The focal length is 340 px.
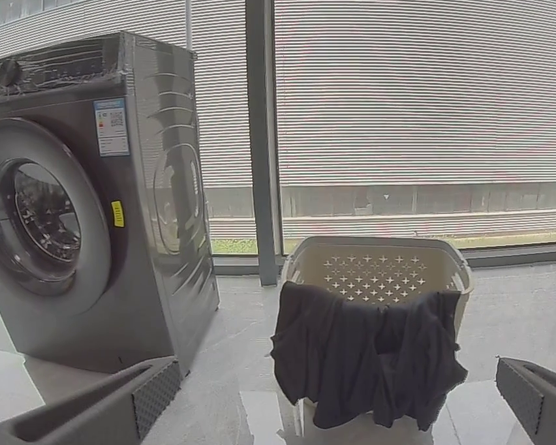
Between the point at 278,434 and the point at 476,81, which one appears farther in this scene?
the point at 476,81

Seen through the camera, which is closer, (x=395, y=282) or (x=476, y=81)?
(x=395, y=282)

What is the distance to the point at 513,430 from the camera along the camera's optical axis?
590 mm

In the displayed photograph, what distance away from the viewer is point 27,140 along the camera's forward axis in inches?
24.92

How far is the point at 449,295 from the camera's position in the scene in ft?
1.82

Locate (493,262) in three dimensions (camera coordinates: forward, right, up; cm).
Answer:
(126.3, 90.7, -18.8)

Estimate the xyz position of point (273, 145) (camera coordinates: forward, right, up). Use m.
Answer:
(1.194, -0.020, 0.273)

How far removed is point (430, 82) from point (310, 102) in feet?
1.51

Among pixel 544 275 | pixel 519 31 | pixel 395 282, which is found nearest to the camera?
pixel 395 282

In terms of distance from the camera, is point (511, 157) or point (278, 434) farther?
point (511, 157)

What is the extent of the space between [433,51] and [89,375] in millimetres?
1548

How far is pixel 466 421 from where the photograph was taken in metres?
0.65

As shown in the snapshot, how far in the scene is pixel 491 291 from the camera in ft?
3.64

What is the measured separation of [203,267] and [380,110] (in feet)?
2.73

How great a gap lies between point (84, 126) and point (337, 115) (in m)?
0.86

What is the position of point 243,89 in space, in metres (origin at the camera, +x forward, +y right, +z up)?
(1.192, -0.134, 0.486)

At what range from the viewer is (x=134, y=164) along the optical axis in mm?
653

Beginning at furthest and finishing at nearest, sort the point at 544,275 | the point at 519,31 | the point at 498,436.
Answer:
the point at 544,275, the point at 519,31, the point at 498,436

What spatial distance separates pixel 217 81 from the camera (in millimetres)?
1197

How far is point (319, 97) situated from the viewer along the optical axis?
1.19 meters

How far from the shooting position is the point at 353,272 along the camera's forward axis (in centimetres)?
86.0

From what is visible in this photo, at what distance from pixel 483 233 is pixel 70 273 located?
149.4 cm

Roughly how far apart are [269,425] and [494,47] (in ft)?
4.75
